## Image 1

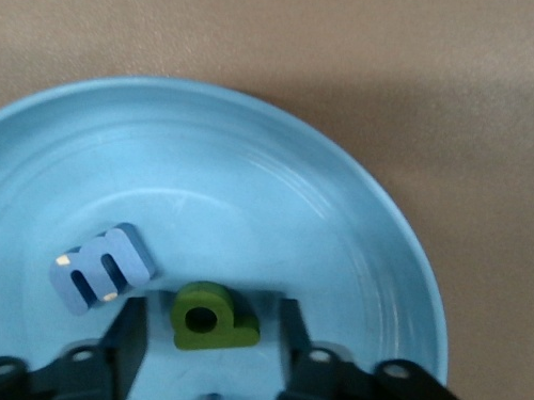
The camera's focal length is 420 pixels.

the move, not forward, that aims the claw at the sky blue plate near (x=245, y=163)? right by 13 millimetres, up by 69 millimetres
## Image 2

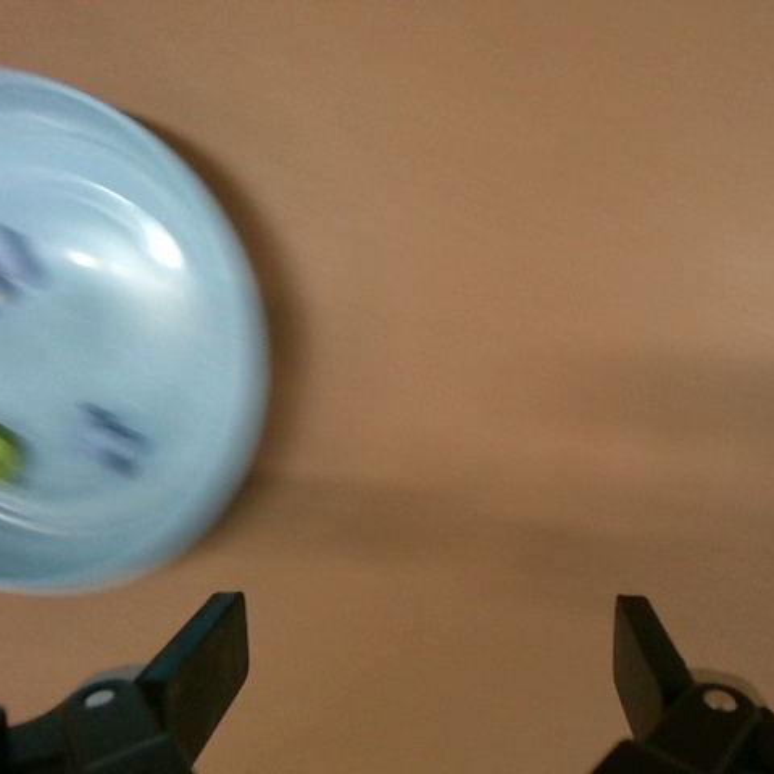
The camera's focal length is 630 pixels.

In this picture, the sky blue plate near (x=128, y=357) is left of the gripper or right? left
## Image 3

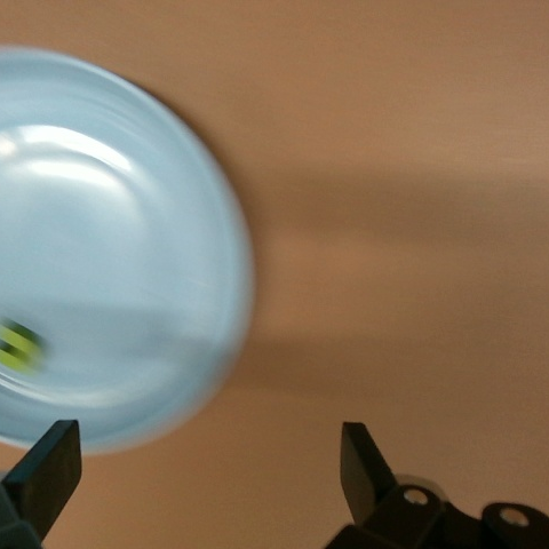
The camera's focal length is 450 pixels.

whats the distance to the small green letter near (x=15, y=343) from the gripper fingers 138 millimetres
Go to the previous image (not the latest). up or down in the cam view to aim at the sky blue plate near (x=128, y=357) up
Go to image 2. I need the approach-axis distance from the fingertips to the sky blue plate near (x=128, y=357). 100 millimetres
